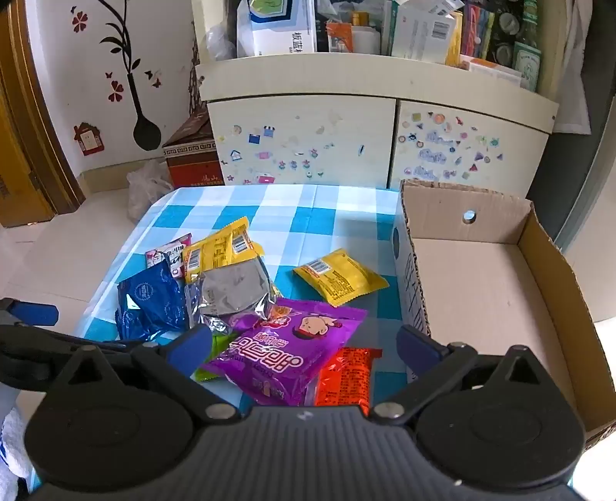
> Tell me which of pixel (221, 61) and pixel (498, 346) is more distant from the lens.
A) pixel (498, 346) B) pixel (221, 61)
B
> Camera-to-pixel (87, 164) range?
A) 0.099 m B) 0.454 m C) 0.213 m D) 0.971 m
D
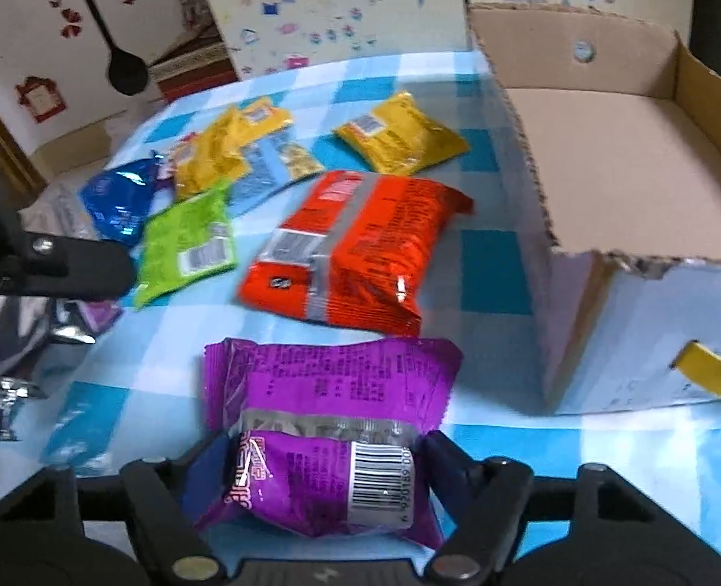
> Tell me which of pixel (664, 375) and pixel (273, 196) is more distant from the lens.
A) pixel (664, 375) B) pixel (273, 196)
B
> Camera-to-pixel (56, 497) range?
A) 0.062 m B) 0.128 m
A
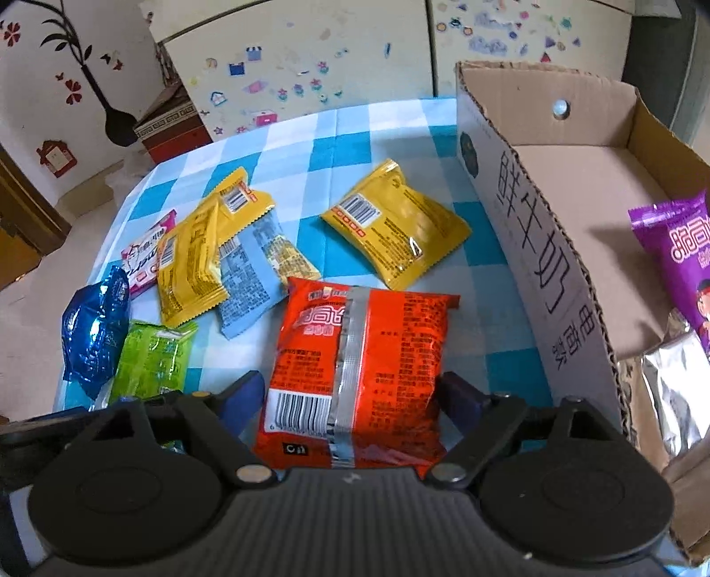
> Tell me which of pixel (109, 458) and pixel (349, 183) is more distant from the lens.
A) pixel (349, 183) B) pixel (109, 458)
A
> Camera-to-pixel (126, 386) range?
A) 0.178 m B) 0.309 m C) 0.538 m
A
